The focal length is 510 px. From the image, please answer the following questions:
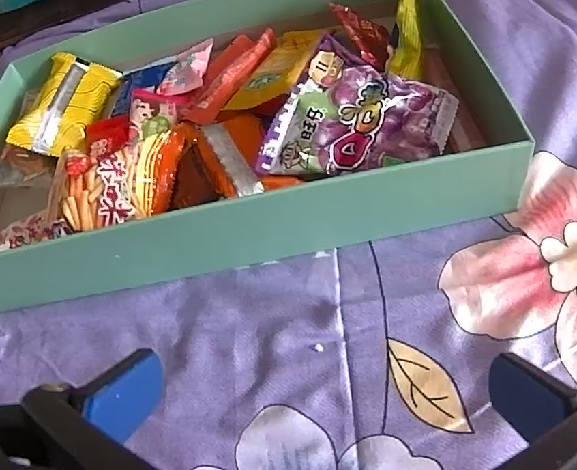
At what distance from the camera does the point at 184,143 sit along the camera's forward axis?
12.67 inches

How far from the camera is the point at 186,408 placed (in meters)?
0.251

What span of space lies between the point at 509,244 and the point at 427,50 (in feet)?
0.588

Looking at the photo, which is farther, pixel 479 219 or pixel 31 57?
pixel 31 57

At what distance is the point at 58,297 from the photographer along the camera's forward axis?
303 mm

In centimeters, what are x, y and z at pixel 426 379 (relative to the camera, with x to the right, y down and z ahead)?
(6.7, 7.1, 23.5)

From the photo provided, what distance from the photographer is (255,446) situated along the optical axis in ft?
0.763

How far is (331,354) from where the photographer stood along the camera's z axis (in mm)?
253

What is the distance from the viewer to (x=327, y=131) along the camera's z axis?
0.948ft

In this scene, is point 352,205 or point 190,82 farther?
point 190,82

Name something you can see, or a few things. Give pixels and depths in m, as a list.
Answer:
- purple grape packet (360, 124): 0.292 m

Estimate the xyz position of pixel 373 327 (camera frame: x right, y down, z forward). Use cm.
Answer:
(4.4, 4.8, 25.8)

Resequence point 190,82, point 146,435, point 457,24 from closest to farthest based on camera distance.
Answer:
point 146,435
point 457,24
point 190,82

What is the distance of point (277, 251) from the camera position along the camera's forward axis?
11.42 inches

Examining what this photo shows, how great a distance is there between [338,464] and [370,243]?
5.02 inches

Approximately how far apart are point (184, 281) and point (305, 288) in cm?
7.5

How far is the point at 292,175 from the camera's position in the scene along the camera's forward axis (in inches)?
11.95

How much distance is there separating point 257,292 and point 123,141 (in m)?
0.159
